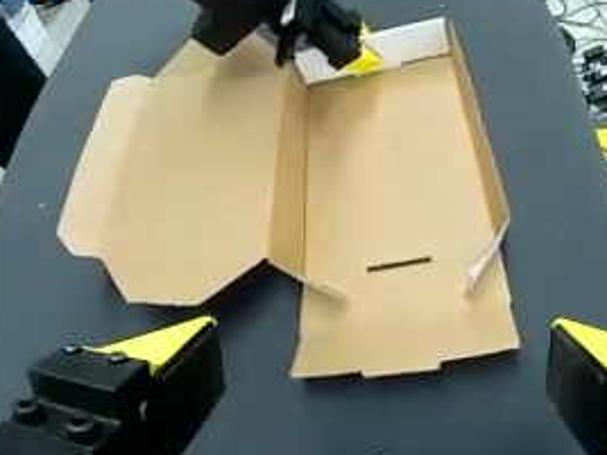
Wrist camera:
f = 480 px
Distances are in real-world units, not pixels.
How far do you reckon the spot at (171, 198) is from the spot at (411, 232)?
Answer:
approximately 0.176 m
Tell me the distance from the viewpoint to the spot at (171, 198).
Answer:
approximately 0.348 m
checking depth order, the spot at (347, 132) or the spot at (404, 365) nearer the camera?
Answer:
the spot at (404, 365)
